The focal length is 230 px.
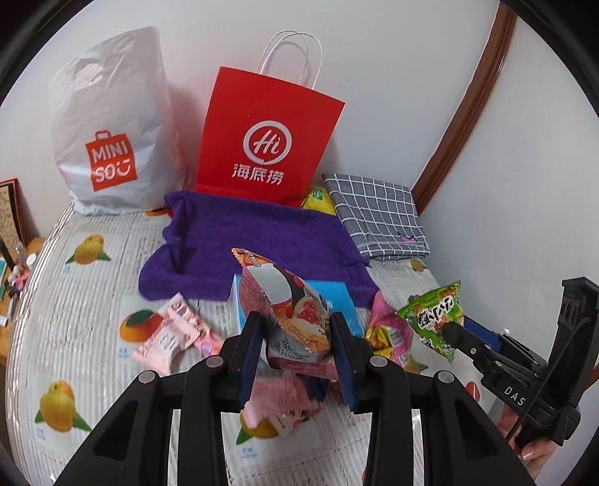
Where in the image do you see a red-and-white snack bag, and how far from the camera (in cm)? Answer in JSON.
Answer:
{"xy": [285, 303], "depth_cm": 10.6}

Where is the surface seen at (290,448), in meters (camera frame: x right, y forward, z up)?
(-0.005, 0.183, -0.199)

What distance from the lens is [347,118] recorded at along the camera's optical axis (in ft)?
1.545

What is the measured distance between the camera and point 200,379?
0.063 m

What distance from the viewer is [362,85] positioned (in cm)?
40.9

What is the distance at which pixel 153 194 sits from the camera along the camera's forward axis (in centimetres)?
33.2

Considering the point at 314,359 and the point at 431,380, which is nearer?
the point at 431,380

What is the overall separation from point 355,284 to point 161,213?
37.5cm

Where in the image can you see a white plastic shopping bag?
(109, 123)

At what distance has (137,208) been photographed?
1.109 ft

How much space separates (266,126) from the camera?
33.6 centimetres

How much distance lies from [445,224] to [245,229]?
637 mm

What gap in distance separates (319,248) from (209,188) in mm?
243

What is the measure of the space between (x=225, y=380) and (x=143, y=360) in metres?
0.199

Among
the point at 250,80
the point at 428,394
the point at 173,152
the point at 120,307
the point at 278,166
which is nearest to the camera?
the point at 428,394

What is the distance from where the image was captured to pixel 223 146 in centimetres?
34.3

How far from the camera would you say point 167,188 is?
1.135ft

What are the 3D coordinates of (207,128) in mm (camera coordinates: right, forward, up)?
(-143, 310, 213)

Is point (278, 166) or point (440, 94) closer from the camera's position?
point (278, 166)
